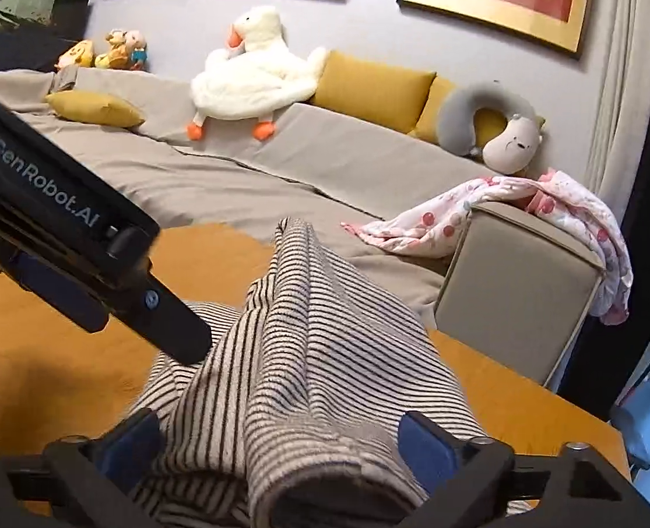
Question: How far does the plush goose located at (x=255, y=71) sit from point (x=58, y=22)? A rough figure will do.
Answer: About 1586 millimeters.

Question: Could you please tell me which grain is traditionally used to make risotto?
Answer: Short-grain rice, such as arborio

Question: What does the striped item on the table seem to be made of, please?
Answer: It seems to be made of soft knitted or woven fabric.

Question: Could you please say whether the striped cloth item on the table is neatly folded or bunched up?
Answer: Bunched up

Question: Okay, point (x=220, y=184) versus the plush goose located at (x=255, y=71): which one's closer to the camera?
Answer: Point (x=220, y=184).

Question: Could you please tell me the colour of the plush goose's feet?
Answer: Orange

